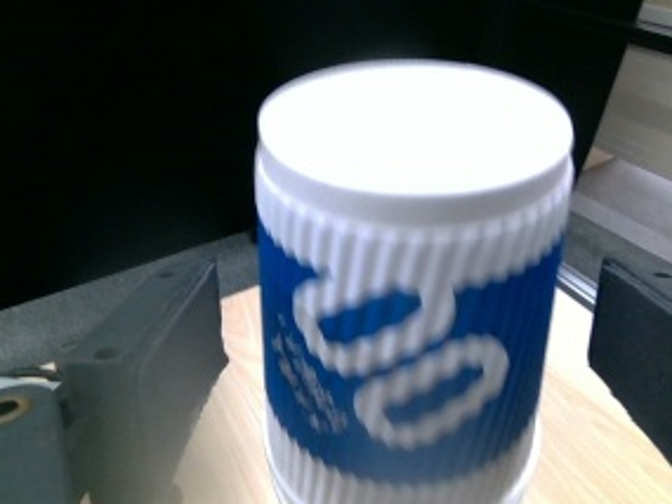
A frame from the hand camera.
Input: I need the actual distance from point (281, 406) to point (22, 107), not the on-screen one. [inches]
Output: 49.4
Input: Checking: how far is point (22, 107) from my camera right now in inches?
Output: 44.2
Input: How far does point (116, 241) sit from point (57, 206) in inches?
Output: 6.9
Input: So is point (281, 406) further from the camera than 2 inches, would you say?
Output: Yes.
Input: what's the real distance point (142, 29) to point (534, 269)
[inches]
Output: 48.2
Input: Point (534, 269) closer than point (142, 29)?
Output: Yes.
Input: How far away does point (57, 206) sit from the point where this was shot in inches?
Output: 50.6
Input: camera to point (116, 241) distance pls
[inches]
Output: 55.4
